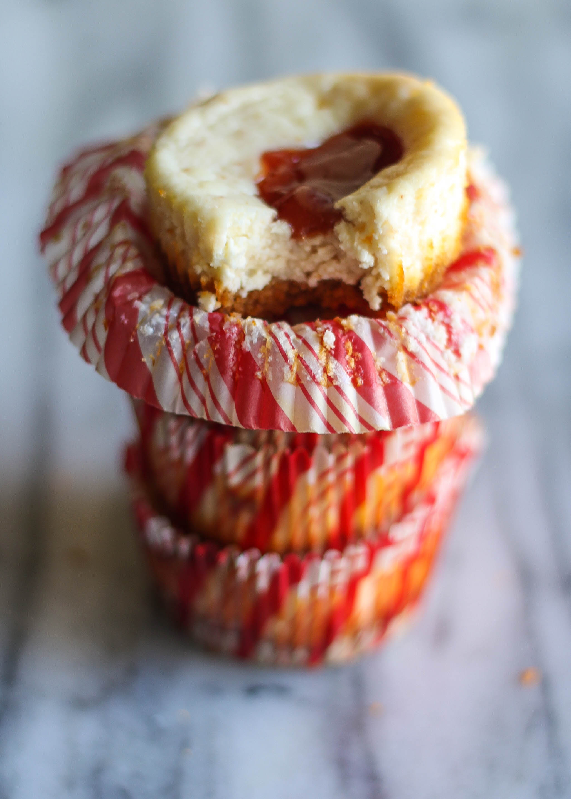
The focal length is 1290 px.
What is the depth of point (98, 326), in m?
0.27
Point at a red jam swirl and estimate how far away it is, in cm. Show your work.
Location: (324, 176)
Endpoints: (272, 206), (394, 134)
Span in the image = √((394 − 272)² + (206 − 134)²) = 142 px
Actual span ≈ 3.1 cm
Distance from the camera = focal length × actual span / span in the image = 1290 × 3.1 / 142 = 28.2 cm
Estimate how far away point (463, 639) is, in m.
0.33
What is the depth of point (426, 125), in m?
0.28
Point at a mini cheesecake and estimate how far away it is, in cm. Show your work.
Location: (310, 194)
Endpoints: (150, 216), (464, 170)
Span in the image = √((464 − 150)² + (216 − 170)²) = 317 px
Actual span ≈ 6.7 cm
Distance from the camera = focal length × actual span / span in the image = 1290 × 6.7 / 317 = 27.3 cm
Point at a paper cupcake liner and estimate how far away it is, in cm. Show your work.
Location: (264, 351)
Endpoints: (53, 278), (497, 358)
Span in the image = √((497 − 53)² + (358 − 278)²) = 451 px
Actual span ≈ 9.2 cm
Distance from the camera = focal length × actual span / span in the image = 1290 × 9.2 / 451 = 26.3 cm
